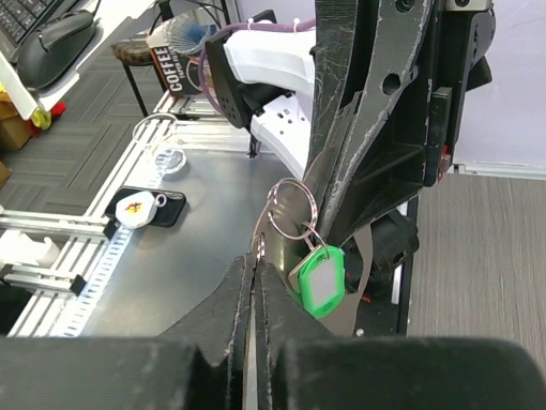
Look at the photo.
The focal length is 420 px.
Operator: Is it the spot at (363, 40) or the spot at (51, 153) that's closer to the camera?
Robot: the spot at (363, 40)
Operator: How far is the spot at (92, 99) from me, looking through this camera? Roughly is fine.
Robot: 259cm
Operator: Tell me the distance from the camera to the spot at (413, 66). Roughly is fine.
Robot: 18cm
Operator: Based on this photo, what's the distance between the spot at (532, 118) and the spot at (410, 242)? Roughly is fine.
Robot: 37cm
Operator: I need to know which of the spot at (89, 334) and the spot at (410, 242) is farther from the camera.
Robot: the spot at (89, 334)
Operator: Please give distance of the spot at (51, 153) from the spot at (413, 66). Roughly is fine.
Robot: 248cm
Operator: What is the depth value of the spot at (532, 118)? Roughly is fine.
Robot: 69cm
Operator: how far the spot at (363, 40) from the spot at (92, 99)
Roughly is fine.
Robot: 273cm
